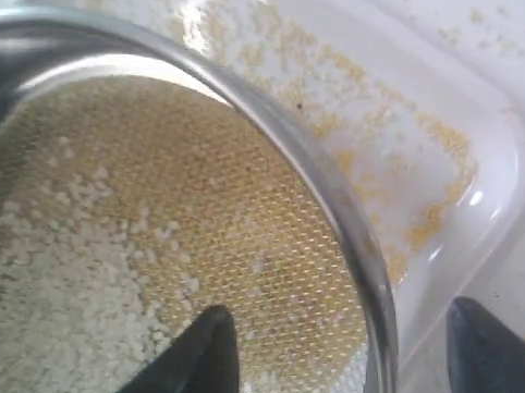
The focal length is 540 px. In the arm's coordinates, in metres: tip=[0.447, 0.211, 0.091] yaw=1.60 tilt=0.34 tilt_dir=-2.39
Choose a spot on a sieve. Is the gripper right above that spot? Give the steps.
Sieve: pixel (71, 71)
Where the gripper would land: (374, 282)
Gap right in the picture ≈ -0.104 m
Gap up in the picture ≈ 0.070 m
Picture right, in the arm's axes = (cos(yaw), sin(yaw)) = (cos(1.60), sin(1.60)) = (-0.029, 1.000)
Picture up, in the arm's axes = (-sin(yaw), cos(yaw)) = (-1.000, -0.029)
Move = gap right × picture right + gap up × picture up = -0.104 × (-0.029, 1.000) + 0.070 × (-1.000, -0.029) = (-0.067, -0.106) m
Target = tip + move = (0.447, 0.211) + (-0.067, -0.106) = (0.380, 0.105) m
Distance to move = √((-0.067)² + (-0.106)²) = 0.125 m
Lined up (within 0.02 m)? 0.125 ≥ 0.02, so no
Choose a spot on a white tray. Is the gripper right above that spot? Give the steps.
White tray: pixel (346, 61)
Where the gripper would land: (374, 282)
Gap right in the picture ≈ -0.011 m
Gap up in the picture ≈ 0.074 m
Picture right, in the arm's axes = (cos(yaw), sin(yaw)) = (cos(1.60), sin(1.60)) = (-0.029, 1.000)
Picture up, in the arm's axes = (-sin(yaw), cos(yaw)) = (-1.000, -0.029)
Move = gap right × picture right + gap up × picture up = -0.011 × (-0.029, 1.000) + 0.074 × (-1.000, -0.029) = (-0.074, -0.013) m
Target = tip + move = (0.447, 0.211) + (-0.074, -0.013) = (0.373, 0.198) m
Distance to move = √((-0.074)² + (-0.013)²) = 0.075 m
Lined up (within 0.02 m)? 0.075 ≥ 0.02, so no
